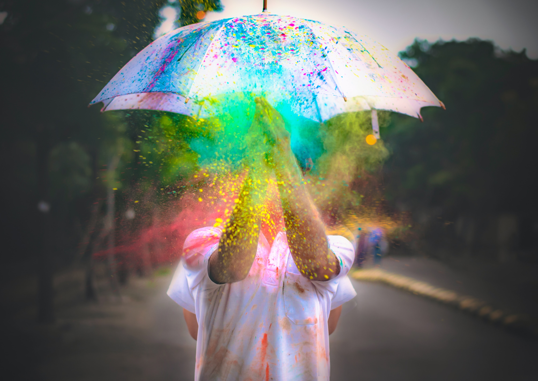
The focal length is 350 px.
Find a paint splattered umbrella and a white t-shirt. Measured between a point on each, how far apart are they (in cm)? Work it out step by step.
Paint splattered umbrella: at (268, 71), depth ~ 92.7 cm
White t-shirt: at (261, 312), depth ~ 92.3 cm
Difference in the image plane ~ 63.2 cm
Depth difference = 92.7 - 92.3 = 0.4 cm
Total distance = sqrt(difference in the image plane**2 + depth difference**2) = sqrt(63.2**2 + 0.4**2) = 63.2 cm
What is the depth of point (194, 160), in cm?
109.4
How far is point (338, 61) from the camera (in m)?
0.905
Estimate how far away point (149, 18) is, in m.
1.283
